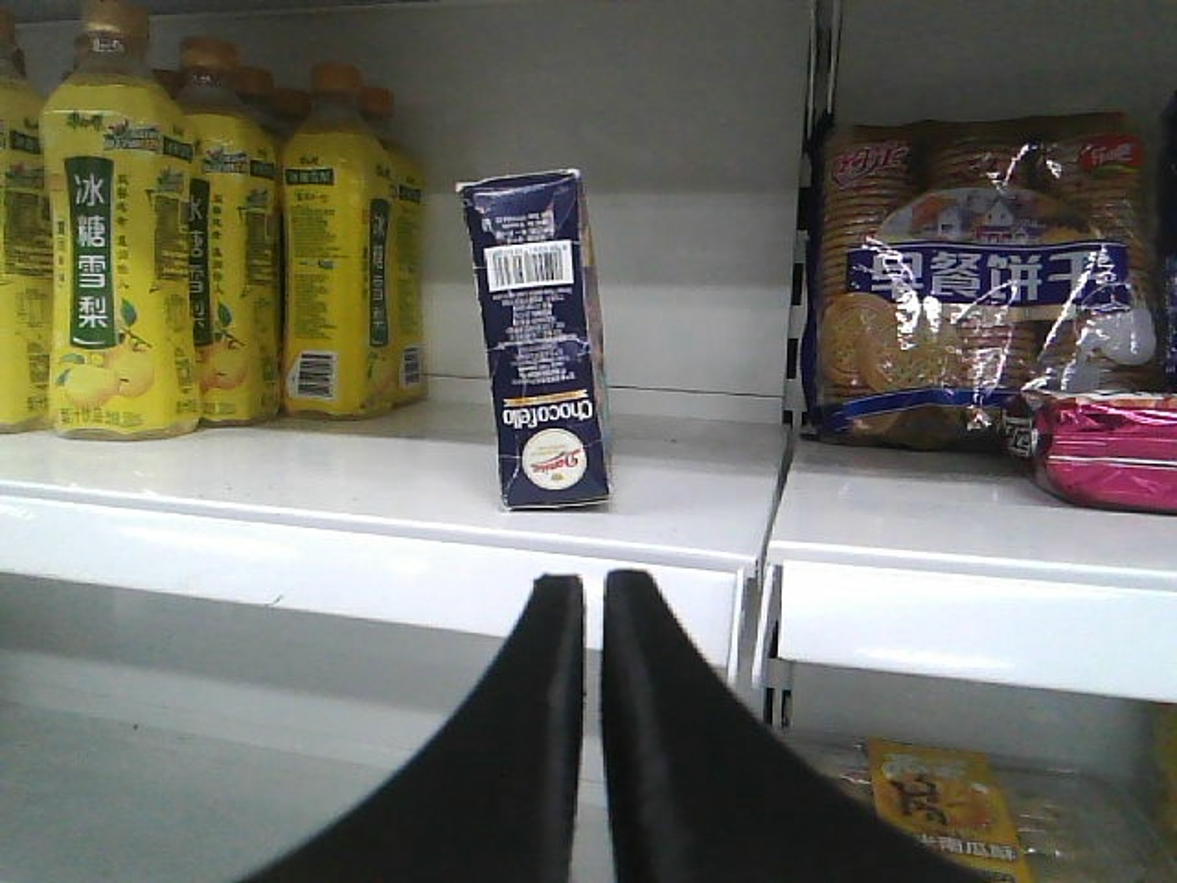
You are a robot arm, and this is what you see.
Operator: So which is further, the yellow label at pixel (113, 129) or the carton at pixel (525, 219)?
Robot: That's the yellow label.
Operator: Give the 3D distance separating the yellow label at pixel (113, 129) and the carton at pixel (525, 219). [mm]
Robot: They're about 243 mm apart.
